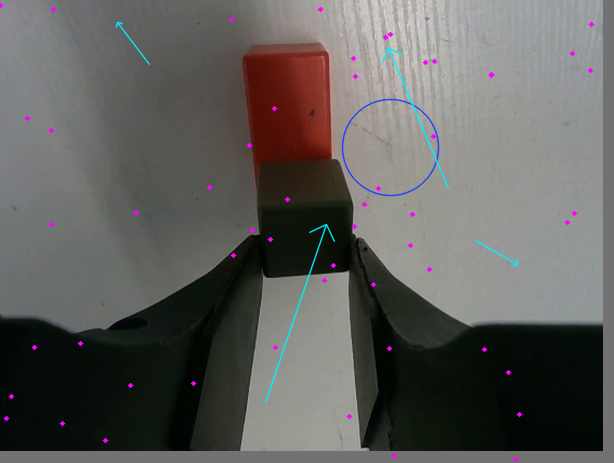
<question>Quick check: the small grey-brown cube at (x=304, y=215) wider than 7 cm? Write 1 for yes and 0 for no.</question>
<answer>0</answer>
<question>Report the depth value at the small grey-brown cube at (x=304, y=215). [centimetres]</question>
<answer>12.9 cm</answer>
